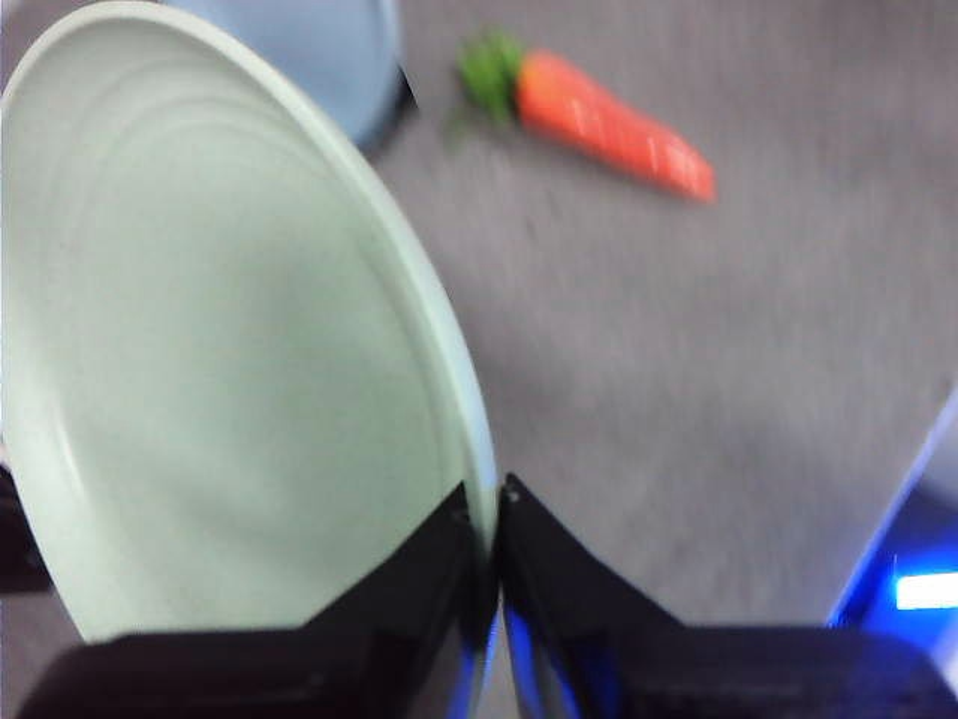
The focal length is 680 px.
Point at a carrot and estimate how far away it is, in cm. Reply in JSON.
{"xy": [536, 89], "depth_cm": 42.8}
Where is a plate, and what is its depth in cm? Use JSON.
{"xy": [244, 403], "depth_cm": 17.4}
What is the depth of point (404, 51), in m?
0.51
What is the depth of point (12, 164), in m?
0.18
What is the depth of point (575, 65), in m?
0.47
